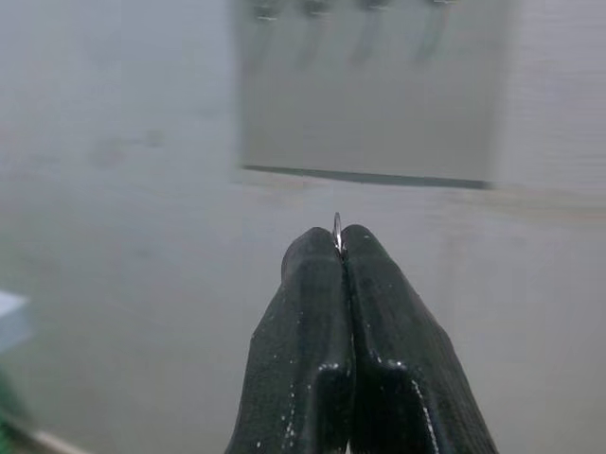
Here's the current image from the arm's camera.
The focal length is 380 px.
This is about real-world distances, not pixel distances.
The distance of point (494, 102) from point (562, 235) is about 14.0 centimeters.
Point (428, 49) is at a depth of 35.5 centimeters.
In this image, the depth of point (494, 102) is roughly 34.8 centimeters.
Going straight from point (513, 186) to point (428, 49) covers 15.1 centimeters.
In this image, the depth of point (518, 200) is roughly 36.5 centimeters.
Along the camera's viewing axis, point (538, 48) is 32.5 centimeters out.
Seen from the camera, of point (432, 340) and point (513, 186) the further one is point (513, 186).
